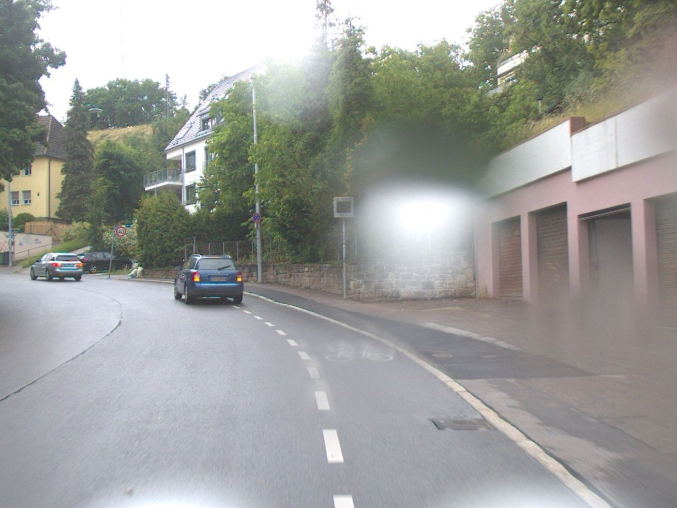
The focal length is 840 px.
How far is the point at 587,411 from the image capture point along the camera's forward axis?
7.86 m

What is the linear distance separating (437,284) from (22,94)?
13760mm

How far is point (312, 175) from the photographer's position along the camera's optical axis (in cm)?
3151

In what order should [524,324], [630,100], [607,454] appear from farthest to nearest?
[630,100] > [524,324] > [607,454]

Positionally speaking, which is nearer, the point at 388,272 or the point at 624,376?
the point at 624,376

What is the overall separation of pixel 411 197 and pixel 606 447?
21653 millimetres

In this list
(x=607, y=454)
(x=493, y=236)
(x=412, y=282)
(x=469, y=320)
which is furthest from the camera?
(x=412, y=282)

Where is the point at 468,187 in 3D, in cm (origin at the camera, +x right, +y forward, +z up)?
(405, 2606, 197)

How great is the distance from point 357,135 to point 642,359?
18267 millimetres

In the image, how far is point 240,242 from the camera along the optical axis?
47324mm

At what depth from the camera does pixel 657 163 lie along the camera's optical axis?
15.5 meters

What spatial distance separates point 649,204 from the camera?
15904 millimetres

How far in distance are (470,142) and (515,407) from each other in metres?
18.6

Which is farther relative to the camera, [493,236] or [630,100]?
[493,236]

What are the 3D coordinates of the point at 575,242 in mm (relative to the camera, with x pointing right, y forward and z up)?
(5407, 19045, 239)

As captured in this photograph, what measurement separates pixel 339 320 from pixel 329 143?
1191 centimetres

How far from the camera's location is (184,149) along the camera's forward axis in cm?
7531

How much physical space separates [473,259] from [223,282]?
309 inches

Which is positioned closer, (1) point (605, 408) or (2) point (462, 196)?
(1) point (605, 408)

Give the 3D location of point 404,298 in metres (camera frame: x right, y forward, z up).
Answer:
(2.10, 26.50, -1.35)

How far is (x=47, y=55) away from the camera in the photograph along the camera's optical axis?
26356 mm

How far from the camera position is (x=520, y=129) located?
78.8ft

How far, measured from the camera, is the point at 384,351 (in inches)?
520
